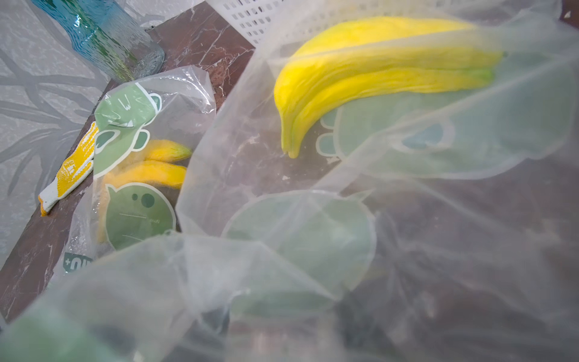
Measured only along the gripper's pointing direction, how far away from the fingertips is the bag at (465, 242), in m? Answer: 0.039 metres
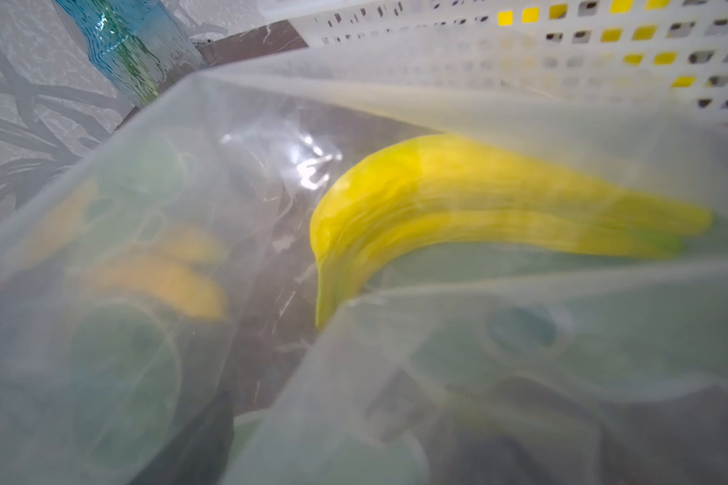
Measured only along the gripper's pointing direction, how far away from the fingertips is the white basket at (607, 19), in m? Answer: 0.091 metres
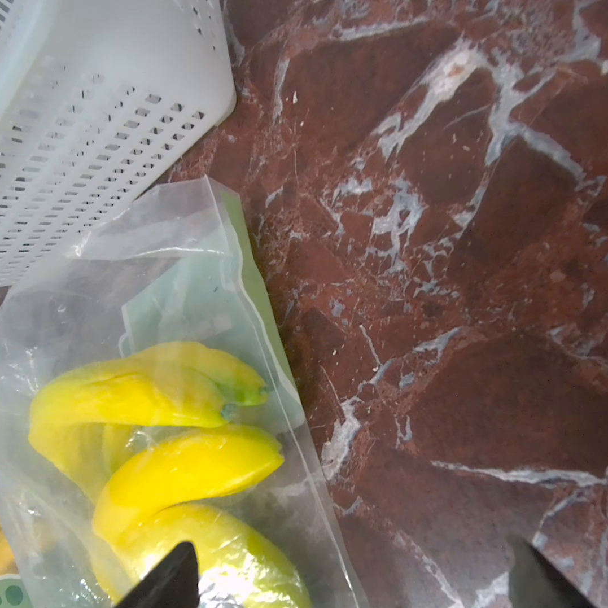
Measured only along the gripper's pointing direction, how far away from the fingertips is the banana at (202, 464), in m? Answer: 0.067 metres
